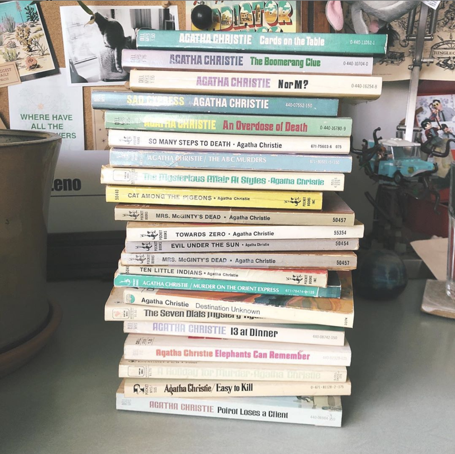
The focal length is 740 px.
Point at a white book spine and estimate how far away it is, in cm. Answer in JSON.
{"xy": [260, 88], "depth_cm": 52.2}
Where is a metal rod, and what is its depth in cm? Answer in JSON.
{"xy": [415, 74], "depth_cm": 76.2}
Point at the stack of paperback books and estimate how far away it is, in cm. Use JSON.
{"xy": [236, 220], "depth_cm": 53.9}
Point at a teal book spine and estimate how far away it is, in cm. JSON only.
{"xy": [262, 41], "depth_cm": 52.0}
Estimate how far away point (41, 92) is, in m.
0.73
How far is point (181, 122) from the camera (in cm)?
53.0
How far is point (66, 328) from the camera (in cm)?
66.0
